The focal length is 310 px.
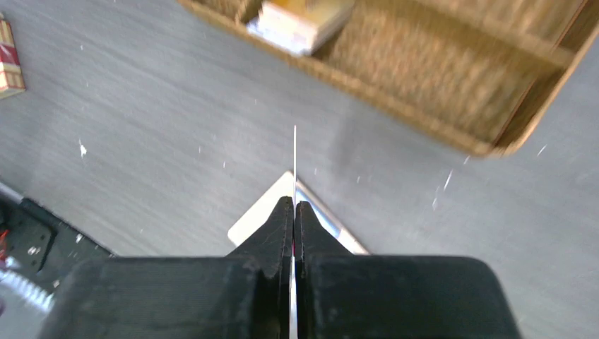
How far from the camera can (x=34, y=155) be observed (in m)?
0.40

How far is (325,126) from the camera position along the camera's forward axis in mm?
322

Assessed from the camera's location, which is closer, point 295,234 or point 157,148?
point 295,234

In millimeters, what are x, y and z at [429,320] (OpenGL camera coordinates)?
(13, -15, -31)

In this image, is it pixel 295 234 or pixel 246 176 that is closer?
pixel 295 234

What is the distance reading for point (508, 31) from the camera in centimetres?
23.3

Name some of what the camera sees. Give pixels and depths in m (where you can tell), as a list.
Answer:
- wicker tray (424, 106): 0.301 m
- card holder (253, 222)

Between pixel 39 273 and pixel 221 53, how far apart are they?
0.38m

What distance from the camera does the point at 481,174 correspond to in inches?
11.62

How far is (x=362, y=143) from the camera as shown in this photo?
0.32 metres

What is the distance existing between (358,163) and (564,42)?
0.20 m

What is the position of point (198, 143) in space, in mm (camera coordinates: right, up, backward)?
(-118, 31, -352)

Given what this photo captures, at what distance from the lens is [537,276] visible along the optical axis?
11.43 inches

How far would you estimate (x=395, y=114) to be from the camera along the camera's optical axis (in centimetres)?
30.1

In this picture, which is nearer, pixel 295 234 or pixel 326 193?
pixel 295 234

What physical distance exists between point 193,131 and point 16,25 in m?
0.28

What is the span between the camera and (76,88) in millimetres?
380

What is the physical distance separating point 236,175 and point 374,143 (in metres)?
0.15
